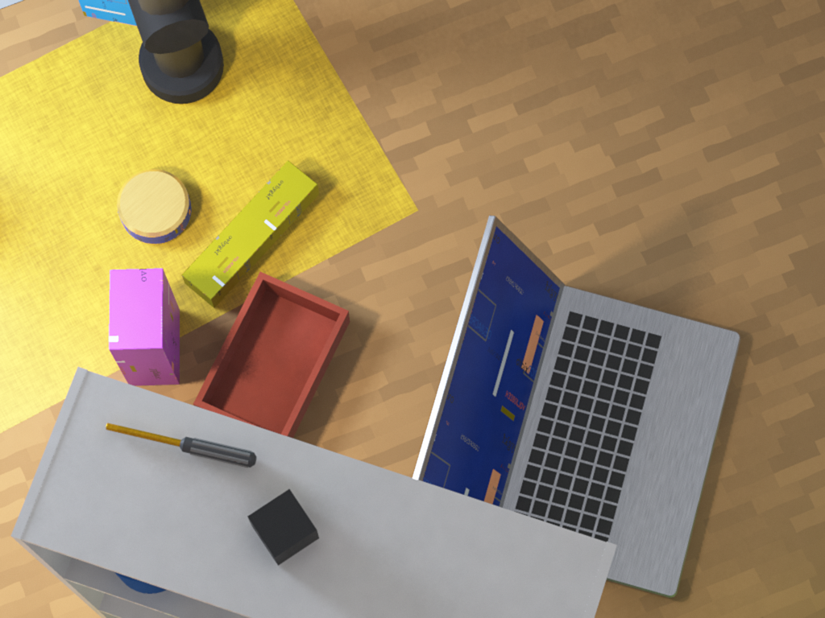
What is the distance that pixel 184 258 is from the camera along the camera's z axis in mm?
2436

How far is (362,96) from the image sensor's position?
2.49 m

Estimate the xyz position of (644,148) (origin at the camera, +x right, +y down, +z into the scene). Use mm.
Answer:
(279, -194, 2473)

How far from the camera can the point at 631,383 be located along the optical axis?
2.38 m

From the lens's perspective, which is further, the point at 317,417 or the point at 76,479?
the point at 317,417

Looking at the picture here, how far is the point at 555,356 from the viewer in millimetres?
2389

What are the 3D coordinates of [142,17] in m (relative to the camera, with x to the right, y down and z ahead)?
(-0.303, -0.328, 2.303)

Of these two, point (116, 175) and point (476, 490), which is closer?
point (476, 490)

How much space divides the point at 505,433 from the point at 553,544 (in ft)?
2.10

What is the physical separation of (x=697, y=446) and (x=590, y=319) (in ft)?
0.63

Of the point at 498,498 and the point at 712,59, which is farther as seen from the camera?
the point at 712,59

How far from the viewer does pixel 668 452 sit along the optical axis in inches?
92.77

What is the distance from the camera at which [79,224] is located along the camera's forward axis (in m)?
2.45

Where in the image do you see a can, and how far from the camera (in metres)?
(154, 206), 2.417 metres

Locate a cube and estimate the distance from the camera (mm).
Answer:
(283,527), 1651 mm

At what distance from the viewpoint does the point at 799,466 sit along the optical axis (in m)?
2.36

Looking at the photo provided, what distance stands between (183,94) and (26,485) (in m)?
0.50

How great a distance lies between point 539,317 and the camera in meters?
2.37

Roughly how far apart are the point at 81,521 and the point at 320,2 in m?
1.01
